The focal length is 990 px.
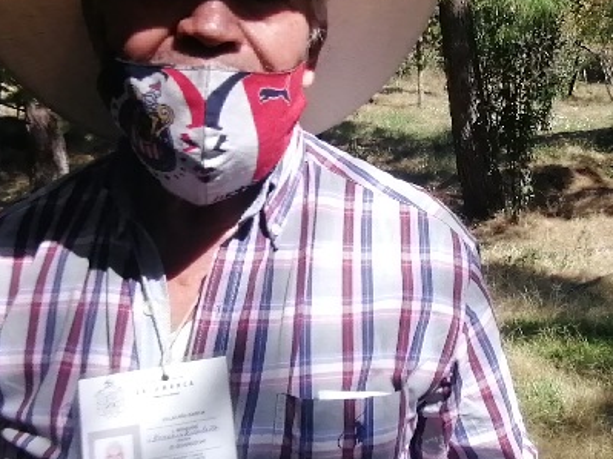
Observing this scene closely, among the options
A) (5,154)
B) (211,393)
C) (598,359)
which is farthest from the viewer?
(5,154)

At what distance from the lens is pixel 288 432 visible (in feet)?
4.17

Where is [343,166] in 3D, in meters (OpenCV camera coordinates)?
(0.06, -0.09, 1.47)

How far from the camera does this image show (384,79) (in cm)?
178

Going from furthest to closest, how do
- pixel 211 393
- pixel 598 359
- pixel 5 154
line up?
pixel 5 154 > pixel 598 359 > pixel 211 393

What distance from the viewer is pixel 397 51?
5.53 ft

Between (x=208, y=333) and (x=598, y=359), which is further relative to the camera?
(x=598, y=359)

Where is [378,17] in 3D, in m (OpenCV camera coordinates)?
(0.12, -0.35, 1.65)

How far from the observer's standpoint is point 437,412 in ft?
4.41

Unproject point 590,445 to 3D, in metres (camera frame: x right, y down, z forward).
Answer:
(1.26, 0.97, 4.28)

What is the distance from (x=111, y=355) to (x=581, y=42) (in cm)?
1240

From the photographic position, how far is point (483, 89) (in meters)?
8.51

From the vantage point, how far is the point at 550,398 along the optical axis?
15.7 feet

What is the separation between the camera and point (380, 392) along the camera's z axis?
1284 millimetres

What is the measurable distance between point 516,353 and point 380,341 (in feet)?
14.2

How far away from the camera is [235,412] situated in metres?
1.27

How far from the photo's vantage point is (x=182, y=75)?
4.20 ft

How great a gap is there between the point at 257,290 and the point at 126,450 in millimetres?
247

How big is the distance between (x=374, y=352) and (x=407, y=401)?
83mm

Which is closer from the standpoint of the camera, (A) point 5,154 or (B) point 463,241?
(B) point 463,241

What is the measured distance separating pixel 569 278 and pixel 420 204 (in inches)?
235

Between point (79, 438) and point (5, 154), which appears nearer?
point (79, 438)

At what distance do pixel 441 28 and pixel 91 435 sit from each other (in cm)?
785
